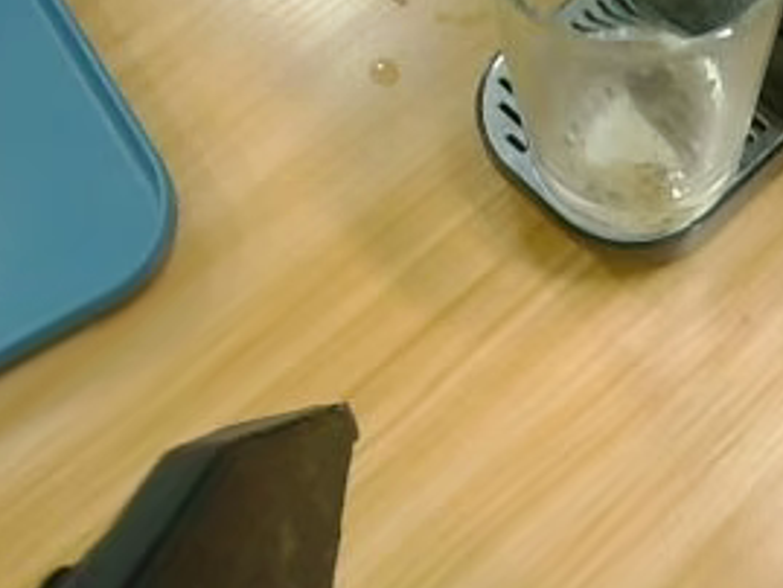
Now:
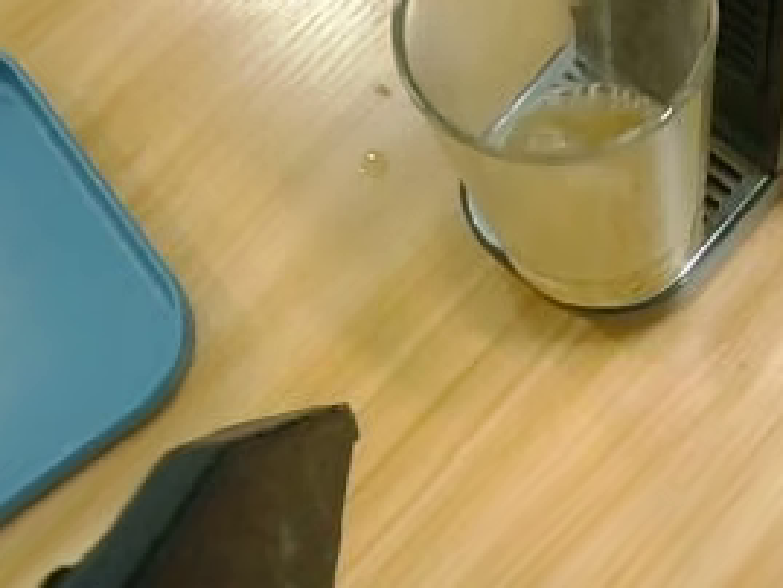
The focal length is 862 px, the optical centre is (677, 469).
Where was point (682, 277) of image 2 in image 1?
[693, 224]
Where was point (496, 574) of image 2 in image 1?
[478, 502]
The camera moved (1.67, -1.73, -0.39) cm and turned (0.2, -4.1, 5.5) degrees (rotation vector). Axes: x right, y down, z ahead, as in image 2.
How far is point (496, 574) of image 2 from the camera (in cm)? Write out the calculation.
Match in image 1: (478, 502)
Lens distortion: small
Corrected for the turn = (478, 502) rotated by (-0.2, 4.1, -5.5) degrees = (546, 520)
Disparity in y = 520 − 574 = -54 px
Pixels from centre = 520 − 469 = 51 px
Depth = (focal length × move down − pixels from centre × move ahead) ÷ disparity = (862 × (-1.73) − 51 × (-0.39)) ÷ (-54) = (-1491.26 − (-19.89)) ÷ (-54) = -1471.37 ÷ (-54) = 27.2 cm
